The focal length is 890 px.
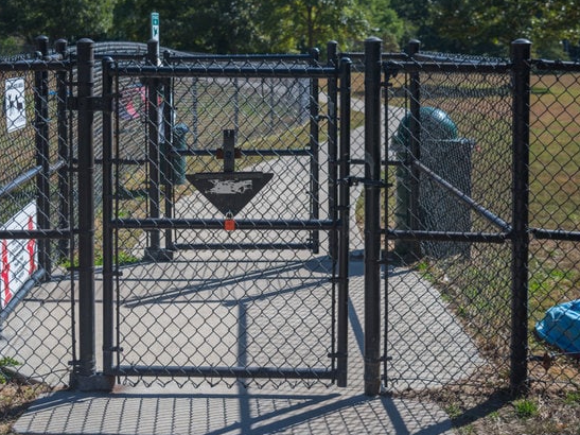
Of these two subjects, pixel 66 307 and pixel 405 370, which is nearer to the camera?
pixel 405 370

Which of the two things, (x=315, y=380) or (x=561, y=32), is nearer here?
(x=315, y=380)

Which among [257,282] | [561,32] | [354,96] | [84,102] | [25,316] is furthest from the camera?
[561,32]

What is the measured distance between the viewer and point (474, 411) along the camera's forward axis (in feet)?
15.2

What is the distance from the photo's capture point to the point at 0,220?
5858 mm

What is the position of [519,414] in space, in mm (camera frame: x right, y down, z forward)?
(1166, 1002, 4600)

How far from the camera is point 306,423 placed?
14.6 feet

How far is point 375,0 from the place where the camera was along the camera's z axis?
7373cm

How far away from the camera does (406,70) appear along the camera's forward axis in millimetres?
4678

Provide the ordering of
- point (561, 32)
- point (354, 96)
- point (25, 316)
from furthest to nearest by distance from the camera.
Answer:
point (561, 32), point (354, 96), point (25, 316)

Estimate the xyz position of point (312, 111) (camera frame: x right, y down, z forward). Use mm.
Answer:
(172, -818, 6907)

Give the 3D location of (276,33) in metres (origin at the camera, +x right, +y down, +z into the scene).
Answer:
(-0.54, -7.20, 34.77)

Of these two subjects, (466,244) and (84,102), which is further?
(466,244)

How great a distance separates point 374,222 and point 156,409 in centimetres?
149

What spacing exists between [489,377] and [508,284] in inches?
30.4

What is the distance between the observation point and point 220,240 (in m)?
8.33

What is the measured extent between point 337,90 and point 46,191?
2866 millimetres

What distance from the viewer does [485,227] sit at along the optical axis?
26.1 ft

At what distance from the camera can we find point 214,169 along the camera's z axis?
36.9ft

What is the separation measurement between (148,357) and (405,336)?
168cm

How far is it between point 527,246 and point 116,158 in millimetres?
2216

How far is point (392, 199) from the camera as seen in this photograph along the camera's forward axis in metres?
10.9

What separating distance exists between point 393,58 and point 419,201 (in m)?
1.42
